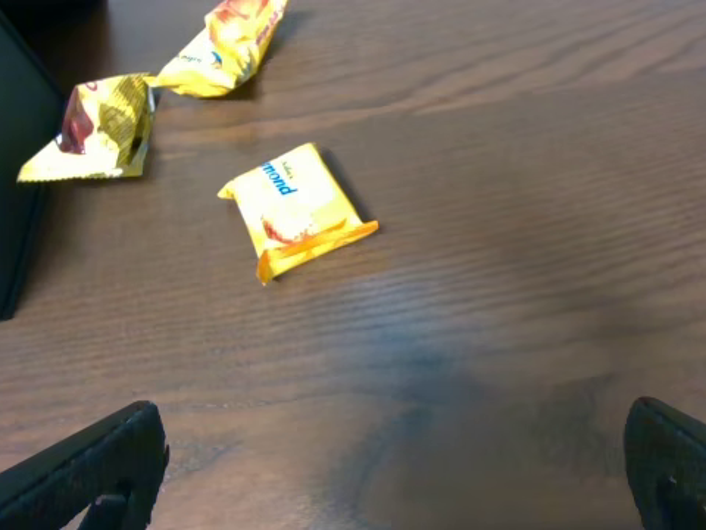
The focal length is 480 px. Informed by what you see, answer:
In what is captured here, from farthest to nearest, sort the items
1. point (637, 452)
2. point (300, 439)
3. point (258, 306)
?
1. point (258, 306)
2. point (300, 439)
3. point (637, 452)

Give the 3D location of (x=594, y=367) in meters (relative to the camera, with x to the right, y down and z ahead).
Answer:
(0.101, 0.043, 0.192)

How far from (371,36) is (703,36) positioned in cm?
22.5

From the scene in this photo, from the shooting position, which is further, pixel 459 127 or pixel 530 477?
pixel 459 127

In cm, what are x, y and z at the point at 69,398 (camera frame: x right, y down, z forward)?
(-12.7, 6.0, 22.3)

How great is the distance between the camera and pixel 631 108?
0.270 metres

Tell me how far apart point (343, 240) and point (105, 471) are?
0.170 metres

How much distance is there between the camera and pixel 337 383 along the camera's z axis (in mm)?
207

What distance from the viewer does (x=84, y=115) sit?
0.921 ft

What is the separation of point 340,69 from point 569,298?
22.0 centimetres

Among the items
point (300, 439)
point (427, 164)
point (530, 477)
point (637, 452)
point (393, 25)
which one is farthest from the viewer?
point (393, 25)

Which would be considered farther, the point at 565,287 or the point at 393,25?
the point at 393,25

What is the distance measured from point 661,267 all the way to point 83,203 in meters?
0.315

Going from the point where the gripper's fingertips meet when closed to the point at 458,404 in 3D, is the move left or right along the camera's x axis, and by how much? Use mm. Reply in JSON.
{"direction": "right", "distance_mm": 37}

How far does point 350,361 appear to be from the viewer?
0.211 metres

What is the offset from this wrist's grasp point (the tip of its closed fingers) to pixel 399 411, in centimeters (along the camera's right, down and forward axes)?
(1.3, 2.6, 10.1)

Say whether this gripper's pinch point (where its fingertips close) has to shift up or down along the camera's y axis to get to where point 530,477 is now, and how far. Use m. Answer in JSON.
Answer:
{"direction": "down", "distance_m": 0.045}

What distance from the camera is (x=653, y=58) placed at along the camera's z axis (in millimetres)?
291

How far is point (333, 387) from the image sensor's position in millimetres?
206

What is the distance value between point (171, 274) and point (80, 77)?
0.216 meters

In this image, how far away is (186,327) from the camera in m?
0.234

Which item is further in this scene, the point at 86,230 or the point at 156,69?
the point at 156,69

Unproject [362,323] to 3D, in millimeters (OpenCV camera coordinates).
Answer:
(5, 27, 221)

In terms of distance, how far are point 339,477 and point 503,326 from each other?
0.094 metres

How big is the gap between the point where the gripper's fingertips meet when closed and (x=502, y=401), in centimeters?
11.3

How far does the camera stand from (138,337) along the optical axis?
23.5 cm

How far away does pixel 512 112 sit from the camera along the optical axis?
283 mm
